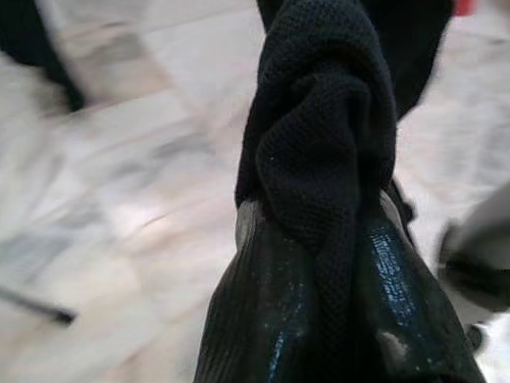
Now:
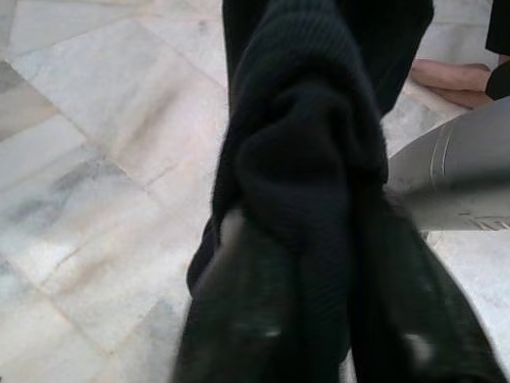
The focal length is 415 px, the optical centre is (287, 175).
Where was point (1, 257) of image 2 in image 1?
[97, 208]
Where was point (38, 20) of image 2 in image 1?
[171, 1]
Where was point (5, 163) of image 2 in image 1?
[117, 125]
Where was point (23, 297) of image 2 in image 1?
[107, 248]
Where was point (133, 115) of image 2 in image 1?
[236, 100]
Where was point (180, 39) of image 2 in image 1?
hidden
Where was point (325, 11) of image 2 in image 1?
on the gripper
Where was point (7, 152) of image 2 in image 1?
[121, 115]
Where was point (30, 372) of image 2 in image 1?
[99, 318]
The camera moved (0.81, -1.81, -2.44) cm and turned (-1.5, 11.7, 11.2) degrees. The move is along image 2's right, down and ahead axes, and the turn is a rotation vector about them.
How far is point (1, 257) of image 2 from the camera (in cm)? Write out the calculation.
In image 1: (97, 208)
Lens distortion: small
Without the rotation = (97, 208) rotated by (1.5, -11.7, -11.2) degrees = (-6, 250)
Disparity in x = -6 − 1 = -7 px, too small to triangulate
Depth ≈ 80.6 cm
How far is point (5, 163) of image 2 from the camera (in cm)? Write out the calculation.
In image 1: (117, 125)
Lens distortion: small
Without the rotation = (117, 125) rotated by (1.5, -11.7, -11.2) degrees = (-2, 154)
Disparity in y = 154 − 163 = -9 px, too small to triangulate
Depth ≈ 90.4 cm
